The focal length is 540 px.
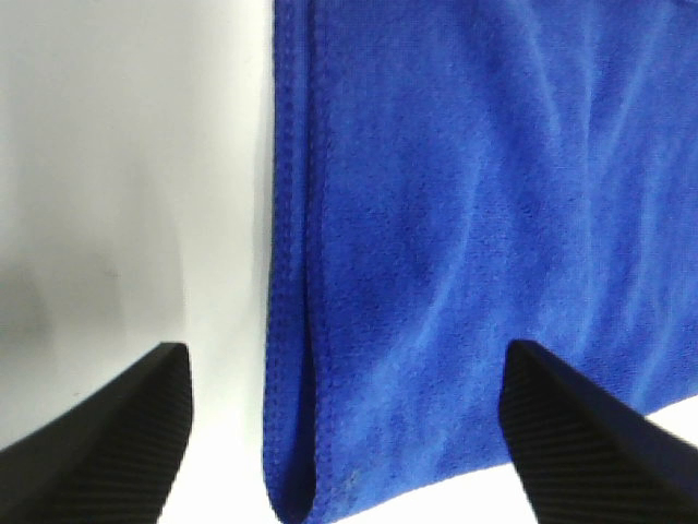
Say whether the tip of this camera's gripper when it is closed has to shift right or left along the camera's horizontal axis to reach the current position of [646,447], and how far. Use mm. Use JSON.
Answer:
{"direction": "right", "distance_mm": 43}

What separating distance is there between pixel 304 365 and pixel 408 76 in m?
0.089

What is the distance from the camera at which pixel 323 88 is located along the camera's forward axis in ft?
0.473

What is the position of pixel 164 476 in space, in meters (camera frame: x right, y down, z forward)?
(-0.035, 0.045, 0.103)

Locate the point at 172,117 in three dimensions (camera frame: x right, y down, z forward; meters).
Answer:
(-0.042, -0.029, 0.130)

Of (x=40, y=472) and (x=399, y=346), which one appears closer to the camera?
(x=40, y=472)

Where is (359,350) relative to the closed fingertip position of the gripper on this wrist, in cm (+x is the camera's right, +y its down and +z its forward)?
(0.4, 0.2, 3.9)

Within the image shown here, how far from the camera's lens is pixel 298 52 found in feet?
0.460

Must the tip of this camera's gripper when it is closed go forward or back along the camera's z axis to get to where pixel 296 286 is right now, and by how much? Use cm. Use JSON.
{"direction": "forward", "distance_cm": 3.1}

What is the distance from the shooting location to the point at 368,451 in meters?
0.170

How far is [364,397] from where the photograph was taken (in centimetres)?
16.4

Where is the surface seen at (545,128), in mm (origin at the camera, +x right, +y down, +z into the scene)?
(66, -37, 180)

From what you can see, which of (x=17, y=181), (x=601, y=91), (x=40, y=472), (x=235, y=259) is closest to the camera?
(x=40, y=472)

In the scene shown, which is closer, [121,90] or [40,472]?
[40,472]

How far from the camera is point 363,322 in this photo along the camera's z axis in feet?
0.523

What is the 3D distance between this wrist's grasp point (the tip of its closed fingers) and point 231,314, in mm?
42

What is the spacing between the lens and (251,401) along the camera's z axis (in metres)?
0.154

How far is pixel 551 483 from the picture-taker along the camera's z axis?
0.098 meters

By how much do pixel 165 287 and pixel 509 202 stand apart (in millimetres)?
115

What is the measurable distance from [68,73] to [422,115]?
9.4 cm

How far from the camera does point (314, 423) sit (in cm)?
16.1

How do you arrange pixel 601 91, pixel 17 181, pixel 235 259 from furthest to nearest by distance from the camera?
1. pixel 601 91
2. pixel 235 259
3. pixel 17 181

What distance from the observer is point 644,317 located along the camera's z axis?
23.4 cm

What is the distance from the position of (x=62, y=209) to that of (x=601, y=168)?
0.183 meters

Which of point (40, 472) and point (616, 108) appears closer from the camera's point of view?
point (40, 472)

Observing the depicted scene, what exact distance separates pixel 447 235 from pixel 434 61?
53 millimetres

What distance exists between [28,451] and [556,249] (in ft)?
0.567
